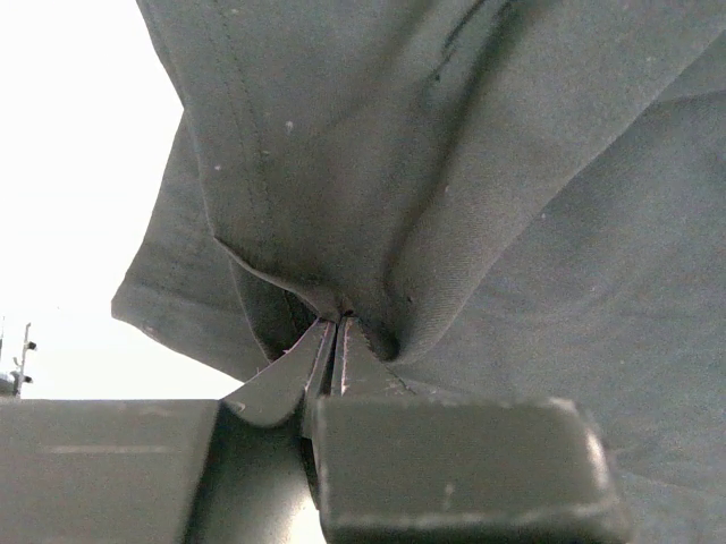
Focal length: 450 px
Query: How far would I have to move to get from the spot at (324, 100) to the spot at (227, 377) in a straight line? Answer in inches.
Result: 5.5 inches
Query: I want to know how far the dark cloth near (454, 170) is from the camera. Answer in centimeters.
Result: 14.3 centimeters
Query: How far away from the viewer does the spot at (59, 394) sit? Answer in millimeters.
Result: 252 millimeters
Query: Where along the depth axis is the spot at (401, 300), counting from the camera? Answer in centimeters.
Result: 16.5 centimeters
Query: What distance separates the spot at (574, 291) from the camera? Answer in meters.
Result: 0.163 meters
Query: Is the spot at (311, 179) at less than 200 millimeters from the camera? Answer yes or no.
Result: yes
